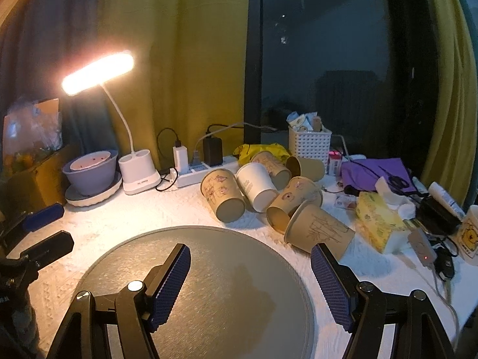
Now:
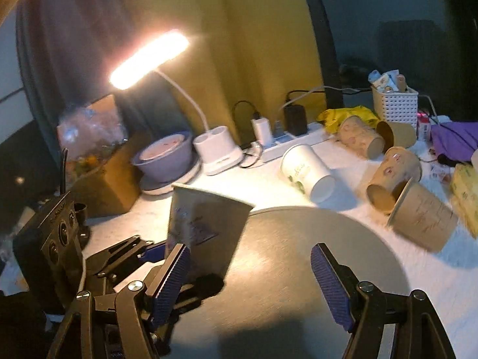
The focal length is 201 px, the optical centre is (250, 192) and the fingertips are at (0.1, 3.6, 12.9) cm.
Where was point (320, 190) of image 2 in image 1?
[225, 212]
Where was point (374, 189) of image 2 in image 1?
[273, 211]
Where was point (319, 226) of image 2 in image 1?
[223, 243]
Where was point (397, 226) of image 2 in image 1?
[293, 242]
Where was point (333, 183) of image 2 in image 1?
[241, 207]
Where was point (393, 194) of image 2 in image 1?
[289, 214]
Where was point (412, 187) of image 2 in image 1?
[306, 206]
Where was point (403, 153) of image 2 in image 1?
[304, 182]
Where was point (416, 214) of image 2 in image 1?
[310, 229]
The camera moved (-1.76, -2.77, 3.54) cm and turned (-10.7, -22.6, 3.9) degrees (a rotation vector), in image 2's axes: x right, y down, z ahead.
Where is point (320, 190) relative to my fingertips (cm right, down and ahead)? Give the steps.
Match in image 1: (225, 212)
Lens distortion: small
Without the rotation = (225, 212) rotated by (10.7, 22.6, -3.9) degrees = (306, 173)
Parallax in y = 173 − 190 = -17 px
Pixels from centre = 173 − 192 = -19 px
Depth = (focal length × move down − pixels from centre × move ahead) / parallax = (201 × (-2.77) − (-19) × 3.54) / (-17) = (-556.77 − (-67.26)) / (-17) = -489.51 / (-17) = 28.8 cm
Right of the camera ≈ 10.4 cm
Down from the camera ≈ -0.2 cm
From the fingertips = (right, down, depth) − fingertips = (10.4, -0.2, 28.8) − (0.1, 3.6, 12.9) = (10.3, -3.8, 15.9) cm
Would closing now pinch that exact spot? no
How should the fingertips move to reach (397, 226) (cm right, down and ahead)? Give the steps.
Match in image 1: (293, 242)
Lens distortion: too large to triangulate
Estimated depth ≈ 19.4 cm
Right of the camera ≈ 17.8 cm
Down from the camera ≈ 4.2 cm
From the fingertips = (right, down, depth) − fingertips = (17.8, 4.2, 19.4) − (0.1, 3.6, 12.9) = (17.7, 0.6, 6.5) cm
Would closing now pinch that exact spot? no
